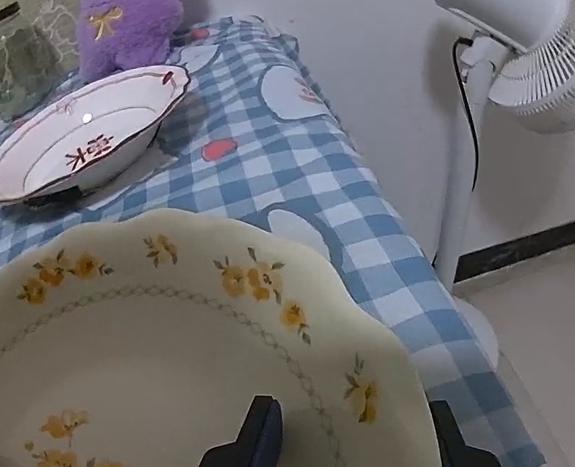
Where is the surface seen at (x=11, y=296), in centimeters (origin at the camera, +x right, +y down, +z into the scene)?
(-12.1, 2.2, 16.4)

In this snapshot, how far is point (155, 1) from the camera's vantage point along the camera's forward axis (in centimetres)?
42.4

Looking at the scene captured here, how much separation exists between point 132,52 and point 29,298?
36.1 cm

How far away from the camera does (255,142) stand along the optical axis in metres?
0.268

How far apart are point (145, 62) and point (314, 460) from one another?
0.456 metres

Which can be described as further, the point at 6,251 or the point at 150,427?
the point at 6,251

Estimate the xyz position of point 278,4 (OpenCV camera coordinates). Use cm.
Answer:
(-2.2, -32.2, 56.3)

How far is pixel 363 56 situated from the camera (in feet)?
2.096

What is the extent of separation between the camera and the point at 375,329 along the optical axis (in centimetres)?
11.0

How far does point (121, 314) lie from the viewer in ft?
0.534

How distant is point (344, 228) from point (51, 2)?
0.549 metres

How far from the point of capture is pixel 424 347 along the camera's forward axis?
141 millimetres

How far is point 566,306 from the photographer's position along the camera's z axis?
93.8cm

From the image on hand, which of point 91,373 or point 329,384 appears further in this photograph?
point 91,373

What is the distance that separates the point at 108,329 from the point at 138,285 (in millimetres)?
21

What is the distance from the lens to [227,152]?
0.870ft

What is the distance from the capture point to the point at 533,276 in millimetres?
1028

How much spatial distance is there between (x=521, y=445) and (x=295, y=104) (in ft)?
0.825

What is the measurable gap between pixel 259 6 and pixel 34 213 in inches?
17.05

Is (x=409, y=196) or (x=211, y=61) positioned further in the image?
(x=409, y=196)

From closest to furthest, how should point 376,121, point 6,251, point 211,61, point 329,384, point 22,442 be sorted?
point 329,384 < point 22,442 < point 6,251 < point 211,61 < point 376,121

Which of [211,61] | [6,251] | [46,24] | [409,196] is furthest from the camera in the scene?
[409,196]

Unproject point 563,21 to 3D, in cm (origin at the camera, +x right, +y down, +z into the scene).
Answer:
(31.1, -27.0, 41.1)
